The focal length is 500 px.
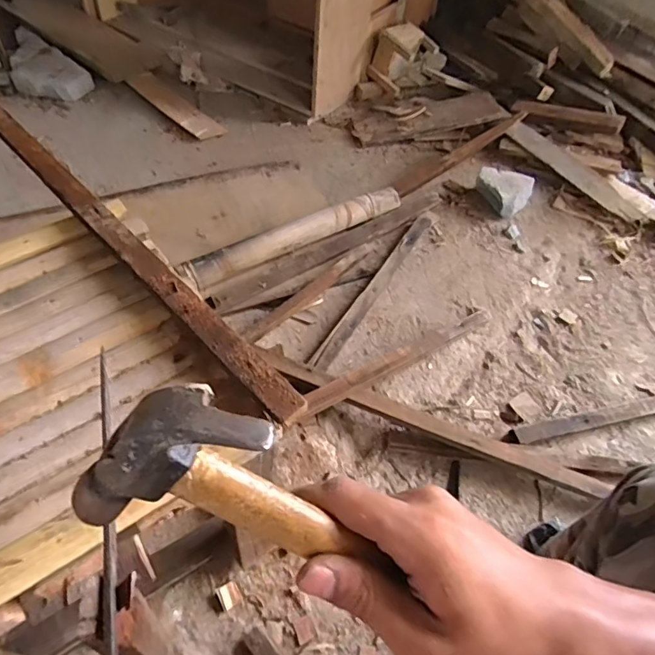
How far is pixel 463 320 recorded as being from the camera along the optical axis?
103.6 centimetres

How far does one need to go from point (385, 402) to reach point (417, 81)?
1.132 metres

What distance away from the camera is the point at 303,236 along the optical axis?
3.595 feet

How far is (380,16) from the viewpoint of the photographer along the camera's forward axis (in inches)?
57.92

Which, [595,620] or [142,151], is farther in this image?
[142,151]

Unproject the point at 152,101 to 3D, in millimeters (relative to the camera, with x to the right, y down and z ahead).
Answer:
(-527, -680, 1467)

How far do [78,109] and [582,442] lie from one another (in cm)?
157.3

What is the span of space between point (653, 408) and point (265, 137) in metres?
1.146

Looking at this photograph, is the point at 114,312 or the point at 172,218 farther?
the point at 172,218

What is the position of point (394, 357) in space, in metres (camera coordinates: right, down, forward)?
(0.119, 0.054, 0.902)

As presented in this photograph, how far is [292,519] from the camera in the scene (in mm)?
215

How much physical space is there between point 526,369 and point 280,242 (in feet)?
1.884

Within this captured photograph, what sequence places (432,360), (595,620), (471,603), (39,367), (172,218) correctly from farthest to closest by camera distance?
(172,218), (432,360), (39,367), (595,620), (471,603)

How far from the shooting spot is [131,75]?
5.123 feet

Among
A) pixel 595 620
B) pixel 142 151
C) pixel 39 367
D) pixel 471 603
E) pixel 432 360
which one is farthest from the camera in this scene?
pixel 142 151

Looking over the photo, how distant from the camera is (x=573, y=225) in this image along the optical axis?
1.250m

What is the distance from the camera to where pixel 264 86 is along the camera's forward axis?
1515mm

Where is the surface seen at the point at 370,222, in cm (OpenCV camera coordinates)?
(10.0, -24.6, 117.0)

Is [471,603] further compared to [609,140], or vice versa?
[609,140]

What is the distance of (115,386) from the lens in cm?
46.9

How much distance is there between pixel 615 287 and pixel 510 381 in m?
0.407

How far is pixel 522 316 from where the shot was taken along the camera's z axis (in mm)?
1094

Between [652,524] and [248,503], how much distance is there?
0.341 metres
